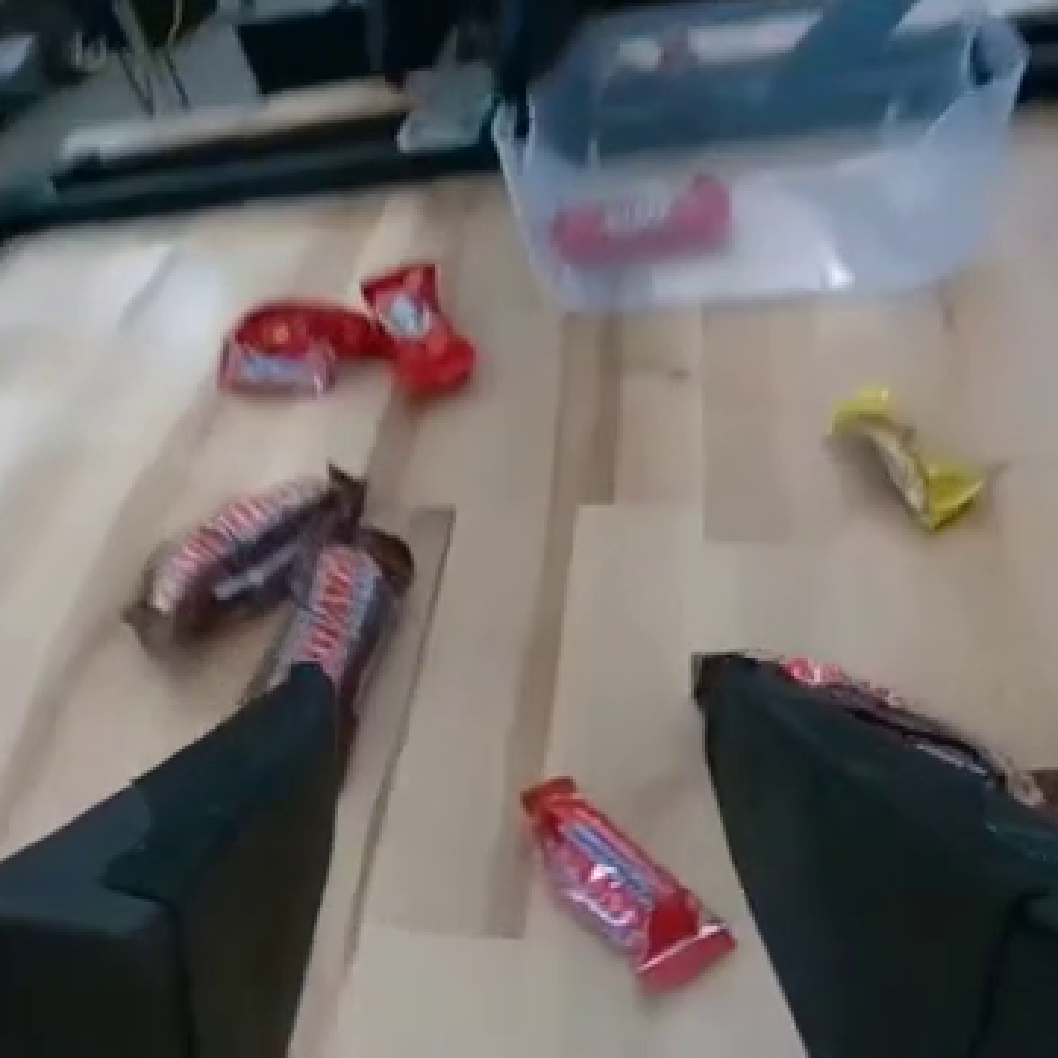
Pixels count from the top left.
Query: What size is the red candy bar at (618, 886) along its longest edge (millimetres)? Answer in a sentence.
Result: At full length, the red candy bar at (618, 886) measures close to 59 mm.
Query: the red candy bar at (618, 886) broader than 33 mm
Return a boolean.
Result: false
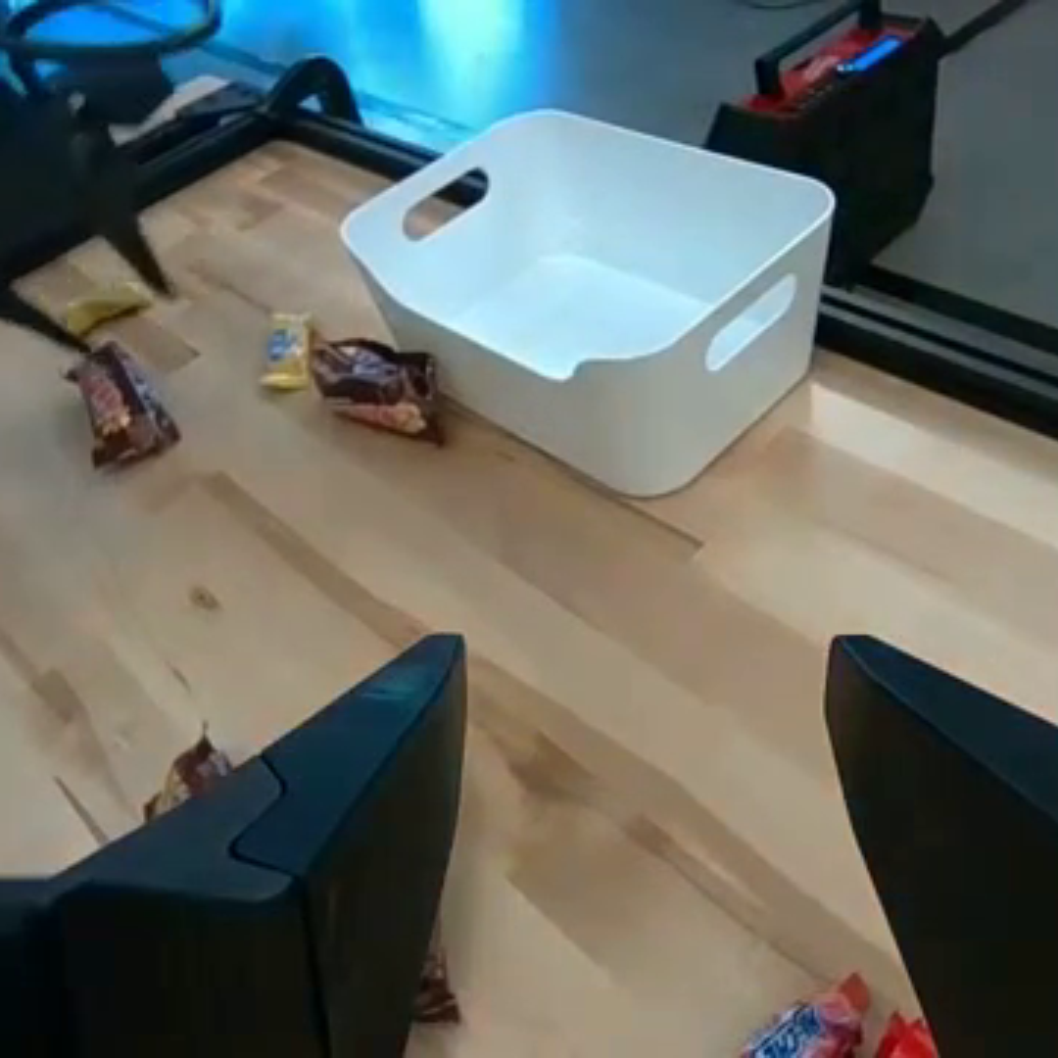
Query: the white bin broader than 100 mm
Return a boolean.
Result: true
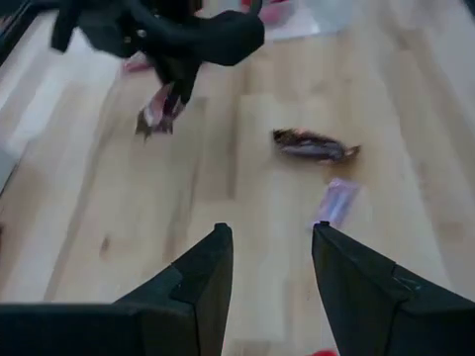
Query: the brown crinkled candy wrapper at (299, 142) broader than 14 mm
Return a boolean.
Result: true
